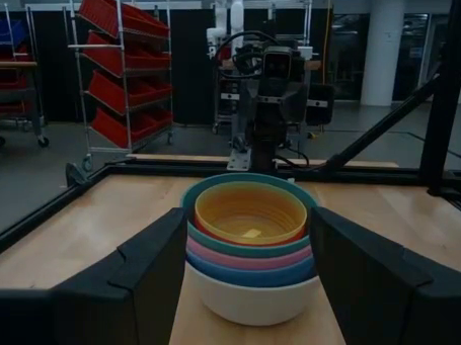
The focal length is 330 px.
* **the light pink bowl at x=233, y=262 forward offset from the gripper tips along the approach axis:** 0.153 m
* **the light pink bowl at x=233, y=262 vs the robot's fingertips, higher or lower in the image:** lower
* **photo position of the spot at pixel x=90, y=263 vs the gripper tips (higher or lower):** lower
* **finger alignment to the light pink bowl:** 0.002 m left, 0.128 m down
